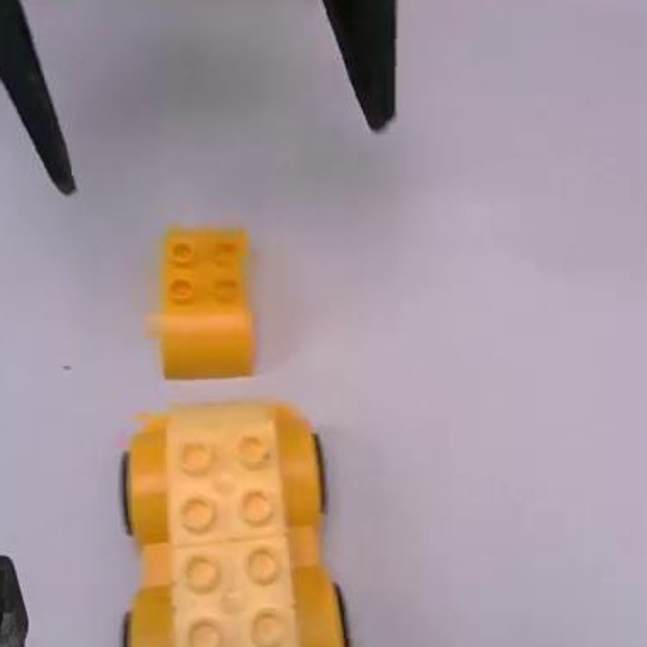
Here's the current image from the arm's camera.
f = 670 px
- How far must the arm move sideways so the gripper is aligned with the black wheel located at (126,513)?
a: 0.068 m left
b: 0.068 m right
- a: 0.068 m left
- To center the gripper on the block located at (201,322), go left or right?
a: right
b: left
- b: left
- How far ahead of your fingertips is the block located at (201,322), counting only the way the gripper faces?
a: 0.244 m
b: 0.082 m
c: 0.048 m
d: 0.142 m
- d: 0.142 m
- Determine the axial distance between the fingertips and the black wheel located at (126,513).
a: 0.142 m
b: 0.058 m
c: 0.091 m
- c: 0.091 m
